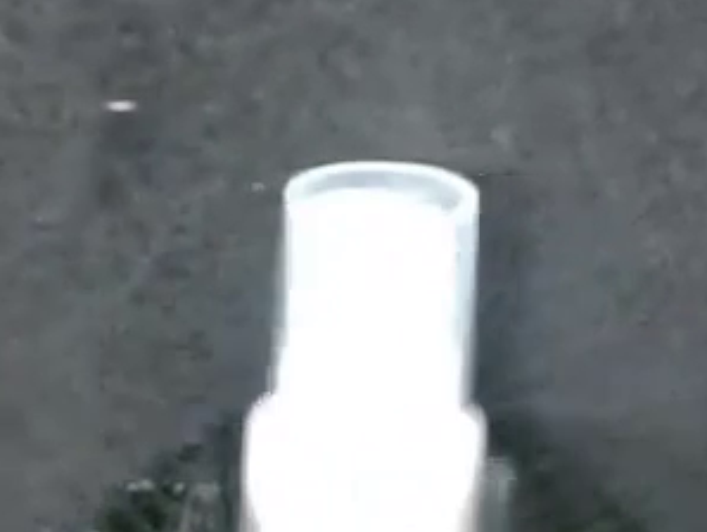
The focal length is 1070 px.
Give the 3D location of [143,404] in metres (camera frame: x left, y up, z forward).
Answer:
(0.023, -0.015, 0.118)

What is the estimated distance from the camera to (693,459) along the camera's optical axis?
0.121 meters

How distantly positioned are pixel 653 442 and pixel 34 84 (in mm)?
76

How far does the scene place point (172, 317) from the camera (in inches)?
4.47

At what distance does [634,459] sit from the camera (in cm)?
12.1

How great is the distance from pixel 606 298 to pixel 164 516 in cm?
5.1

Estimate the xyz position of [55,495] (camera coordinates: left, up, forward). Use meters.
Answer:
(0.034, -0.026, 0.122)

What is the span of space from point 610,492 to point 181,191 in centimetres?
5.9

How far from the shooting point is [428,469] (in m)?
0.105

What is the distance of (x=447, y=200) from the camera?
0.104 metres

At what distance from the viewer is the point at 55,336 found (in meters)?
0.114

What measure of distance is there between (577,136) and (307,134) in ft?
0.086

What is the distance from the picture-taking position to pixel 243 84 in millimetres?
103

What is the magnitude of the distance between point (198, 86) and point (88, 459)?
45mm

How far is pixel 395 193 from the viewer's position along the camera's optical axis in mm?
103

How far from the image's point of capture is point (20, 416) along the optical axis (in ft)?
0.388

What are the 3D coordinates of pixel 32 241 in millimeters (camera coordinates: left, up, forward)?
(33, 3, 110)
